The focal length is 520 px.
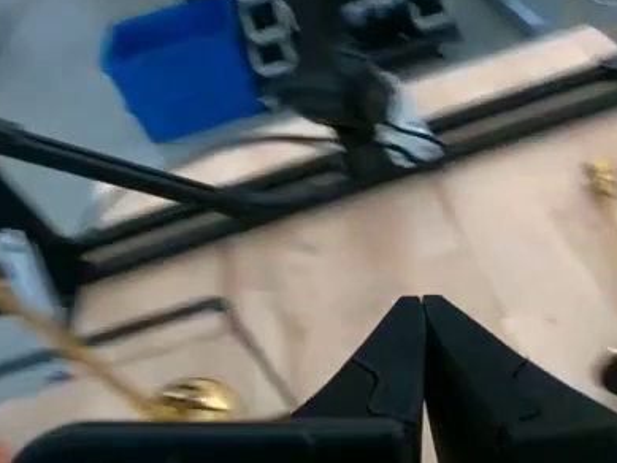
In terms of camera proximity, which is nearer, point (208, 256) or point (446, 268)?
point (446, 268)

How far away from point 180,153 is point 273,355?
181.1 centimetres

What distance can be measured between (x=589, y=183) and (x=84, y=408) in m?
0.56

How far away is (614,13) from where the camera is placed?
213.5 cm

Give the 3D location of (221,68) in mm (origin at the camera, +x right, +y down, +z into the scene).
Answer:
(-345, -655, 2115)

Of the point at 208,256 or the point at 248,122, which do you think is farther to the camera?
the point at 248,122

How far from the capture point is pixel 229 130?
7.443 feet

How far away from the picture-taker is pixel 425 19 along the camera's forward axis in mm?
2164

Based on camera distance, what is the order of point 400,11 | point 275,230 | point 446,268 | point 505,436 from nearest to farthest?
point 505,436 → point 446,268 → point 275,230 → point 400,11

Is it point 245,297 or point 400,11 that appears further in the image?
point 400,11

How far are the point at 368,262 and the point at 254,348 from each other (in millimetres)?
142

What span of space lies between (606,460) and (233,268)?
1.822ft

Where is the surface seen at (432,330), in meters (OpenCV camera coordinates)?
(0.021, 0.017, 0.085)

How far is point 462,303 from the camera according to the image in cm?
46.8

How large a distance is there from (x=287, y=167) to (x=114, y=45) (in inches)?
75.63

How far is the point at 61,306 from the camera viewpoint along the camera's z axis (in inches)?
23.35

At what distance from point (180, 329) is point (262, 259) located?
11.2 cm

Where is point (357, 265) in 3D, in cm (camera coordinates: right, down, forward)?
(5.3, 3.6, 53.4)

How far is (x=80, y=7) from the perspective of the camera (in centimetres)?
361.5

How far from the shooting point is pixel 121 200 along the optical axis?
2.287 feet

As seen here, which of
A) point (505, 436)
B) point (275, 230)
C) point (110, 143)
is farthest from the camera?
point (110, 143)

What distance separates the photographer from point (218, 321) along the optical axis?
0.54 meters

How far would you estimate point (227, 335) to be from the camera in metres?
0.52
